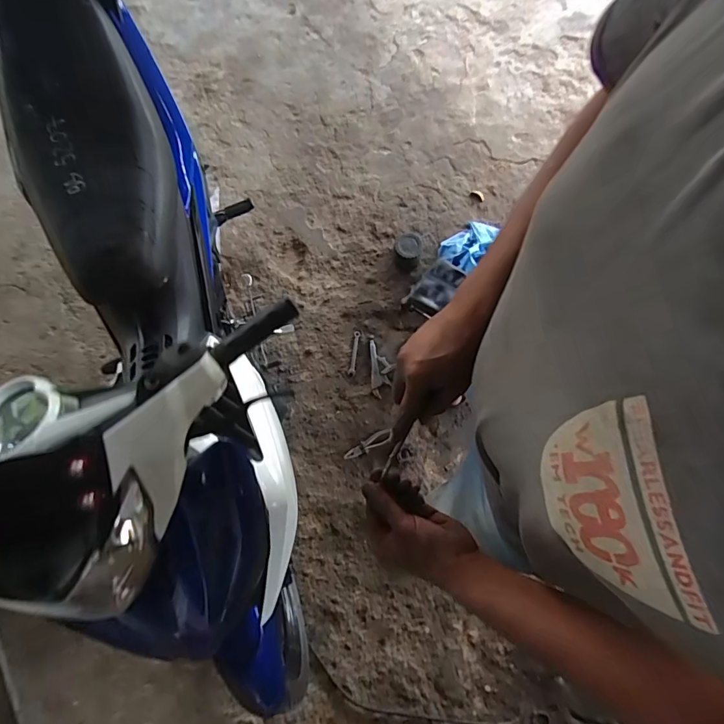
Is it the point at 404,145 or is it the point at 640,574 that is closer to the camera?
the point at 640,574

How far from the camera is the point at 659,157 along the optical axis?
0.224m

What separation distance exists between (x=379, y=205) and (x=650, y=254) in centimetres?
153.8

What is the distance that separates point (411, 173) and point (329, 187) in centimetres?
31.5

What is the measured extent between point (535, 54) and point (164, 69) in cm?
151.2

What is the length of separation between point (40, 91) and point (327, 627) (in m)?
1.446

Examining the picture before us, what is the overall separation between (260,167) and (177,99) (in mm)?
448

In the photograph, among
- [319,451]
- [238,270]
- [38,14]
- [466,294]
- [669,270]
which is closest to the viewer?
[669,270]

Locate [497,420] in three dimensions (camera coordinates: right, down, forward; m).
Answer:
(0.111, 0.047, 0.370)

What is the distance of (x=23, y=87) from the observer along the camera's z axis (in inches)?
31.06

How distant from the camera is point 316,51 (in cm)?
184.5

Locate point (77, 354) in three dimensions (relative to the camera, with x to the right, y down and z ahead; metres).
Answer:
(-0.957, -0.027, 1.488)

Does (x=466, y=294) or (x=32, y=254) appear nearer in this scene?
(x=466, y=294)

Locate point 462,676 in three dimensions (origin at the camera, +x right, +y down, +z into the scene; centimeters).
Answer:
(28.1, 88.4, 128.3)

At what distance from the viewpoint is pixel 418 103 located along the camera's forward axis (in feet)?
5.750

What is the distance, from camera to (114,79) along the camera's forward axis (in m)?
0.862

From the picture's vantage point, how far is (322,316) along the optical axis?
1.555 meters

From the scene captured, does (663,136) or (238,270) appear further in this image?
(238,270)

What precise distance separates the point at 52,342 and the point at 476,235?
150.0cm

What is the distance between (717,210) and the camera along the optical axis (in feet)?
0.619

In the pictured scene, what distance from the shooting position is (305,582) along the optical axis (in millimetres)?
1347

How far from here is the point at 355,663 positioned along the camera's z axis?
128.7 centimetres

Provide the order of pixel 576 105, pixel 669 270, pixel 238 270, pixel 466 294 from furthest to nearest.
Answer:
1. pixel 576 105
2. pixel 238 270
3. pixel 466 294
4. pixel 669 270
